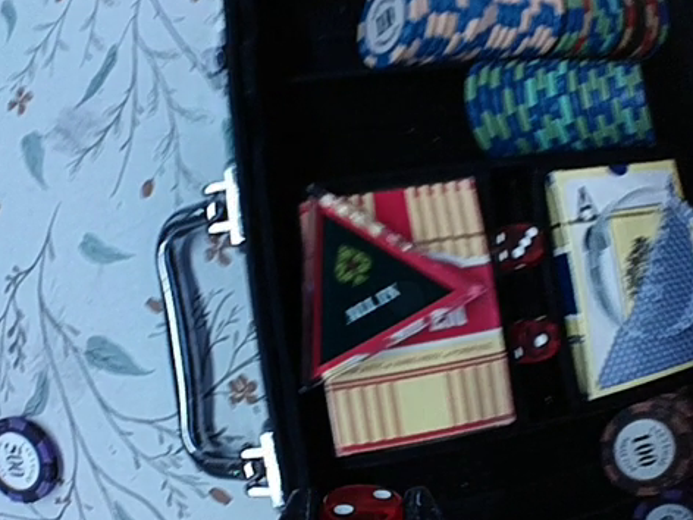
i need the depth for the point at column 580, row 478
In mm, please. 182 mm
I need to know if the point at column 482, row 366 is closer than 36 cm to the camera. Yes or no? Yes
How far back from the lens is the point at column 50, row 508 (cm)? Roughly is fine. 18 cm
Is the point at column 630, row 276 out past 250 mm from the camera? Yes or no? No
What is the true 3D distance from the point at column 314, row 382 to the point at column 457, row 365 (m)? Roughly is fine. 0.05 m
